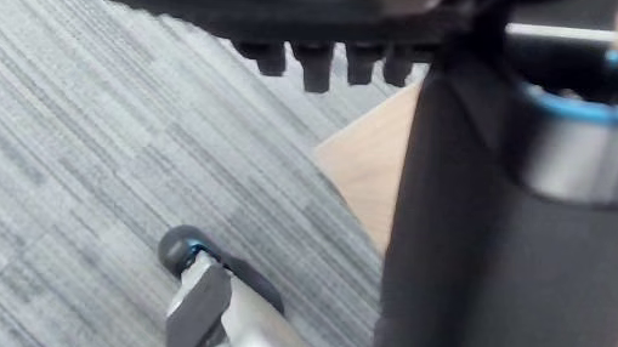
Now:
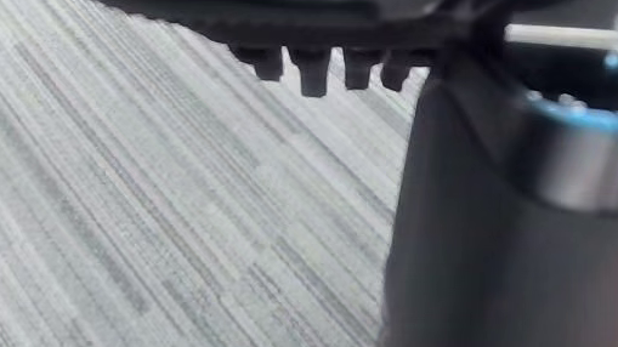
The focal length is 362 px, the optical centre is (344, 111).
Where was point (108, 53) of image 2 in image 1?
out of view
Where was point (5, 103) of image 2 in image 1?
out of view
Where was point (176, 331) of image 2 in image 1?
[74, 199]
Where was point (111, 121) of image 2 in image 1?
out of view
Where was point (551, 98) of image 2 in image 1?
on the gripper
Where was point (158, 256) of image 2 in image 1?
[52, 138]
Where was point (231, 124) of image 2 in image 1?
[122, 18]
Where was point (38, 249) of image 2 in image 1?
out of view
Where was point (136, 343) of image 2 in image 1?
[36, 209]
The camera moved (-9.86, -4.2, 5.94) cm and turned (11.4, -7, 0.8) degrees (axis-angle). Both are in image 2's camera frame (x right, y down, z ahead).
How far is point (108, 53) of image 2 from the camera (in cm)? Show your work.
Same point in image 1: out of view, so can't triangulate
Depth by eye: about 56.9 cm
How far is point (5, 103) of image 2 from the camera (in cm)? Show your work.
Same point in image 1: out of view, so can't triangulate
Depth by eye: about 51.1 cm
